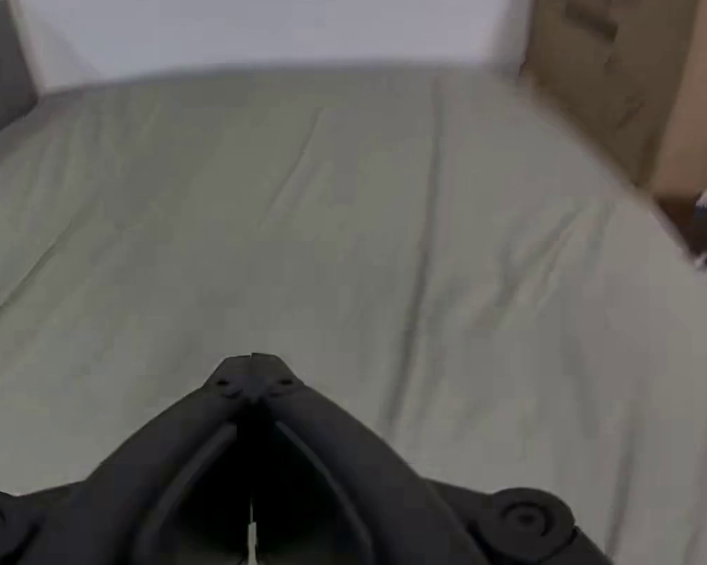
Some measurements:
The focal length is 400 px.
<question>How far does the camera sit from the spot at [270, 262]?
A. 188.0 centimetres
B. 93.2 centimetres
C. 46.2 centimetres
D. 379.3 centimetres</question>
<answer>C</answer>
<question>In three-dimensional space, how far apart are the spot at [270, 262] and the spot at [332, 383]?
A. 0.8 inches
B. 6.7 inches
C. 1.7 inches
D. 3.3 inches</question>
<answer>B</answer>
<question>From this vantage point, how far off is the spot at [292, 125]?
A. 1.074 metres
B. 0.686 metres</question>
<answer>B</answer>
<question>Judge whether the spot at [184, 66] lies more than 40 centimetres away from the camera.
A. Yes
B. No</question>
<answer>A</answer>
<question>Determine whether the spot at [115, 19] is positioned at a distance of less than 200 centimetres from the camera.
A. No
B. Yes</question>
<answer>B</answer>
